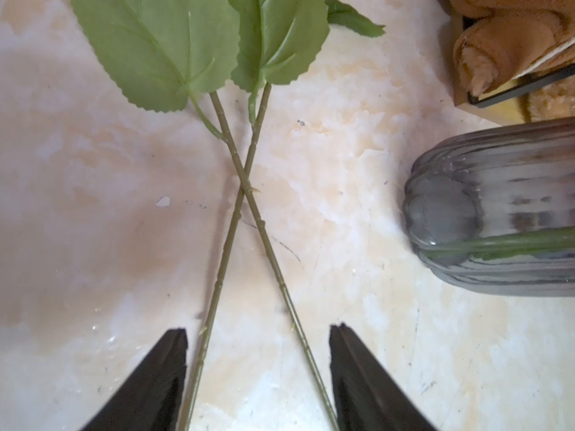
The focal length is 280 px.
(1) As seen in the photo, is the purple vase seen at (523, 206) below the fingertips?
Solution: No.
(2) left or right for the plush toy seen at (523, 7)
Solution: Right, I think.
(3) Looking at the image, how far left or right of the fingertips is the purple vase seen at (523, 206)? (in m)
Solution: That's 0.134 meters right.
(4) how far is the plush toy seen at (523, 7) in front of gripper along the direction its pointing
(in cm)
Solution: 17.1 centimeters more.
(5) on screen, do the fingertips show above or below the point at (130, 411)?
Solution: In the 2D image, the fingertips are above the point at (130, 411).
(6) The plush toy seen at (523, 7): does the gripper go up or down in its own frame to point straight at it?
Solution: Move up.
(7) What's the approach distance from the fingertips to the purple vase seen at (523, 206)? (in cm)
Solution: That'd be 5.7 centimeters.
